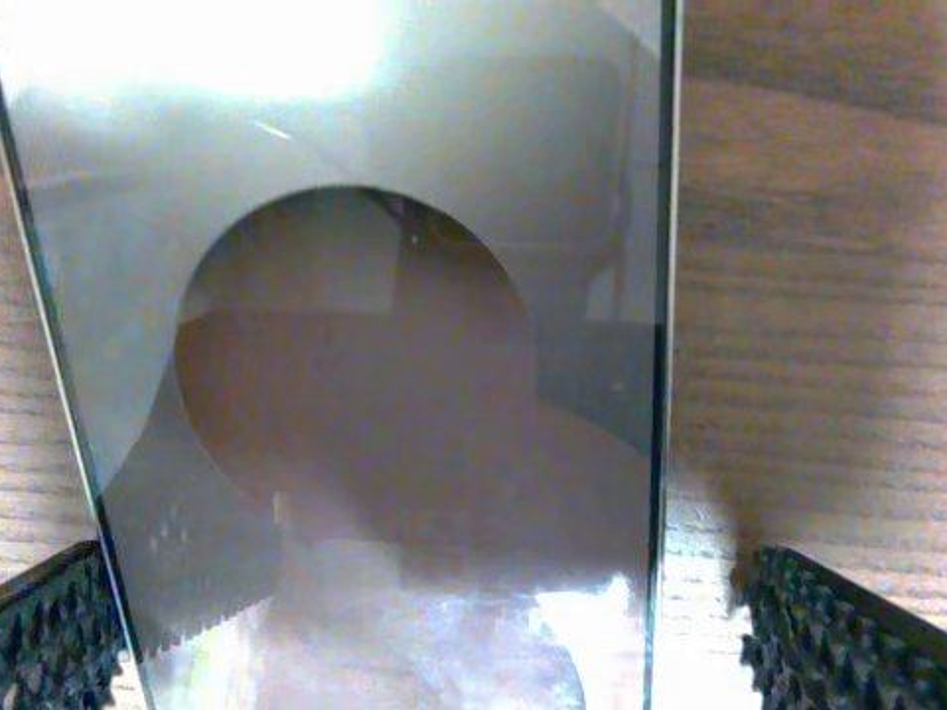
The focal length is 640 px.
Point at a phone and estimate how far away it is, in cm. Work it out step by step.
Pixel: (346, 186)
Endpoints: (52, 354), (669, 354)
Apparent size = 669 - 52 = 617 px
Physical size ~ 8.5 cm
Distance from the camera = focal length * physical size / apparent size = 640 * 8.5 / 617 = 8.8 cm
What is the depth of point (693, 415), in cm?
9.0
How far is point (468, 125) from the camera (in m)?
0.078
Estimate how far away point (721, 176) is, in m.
0.081
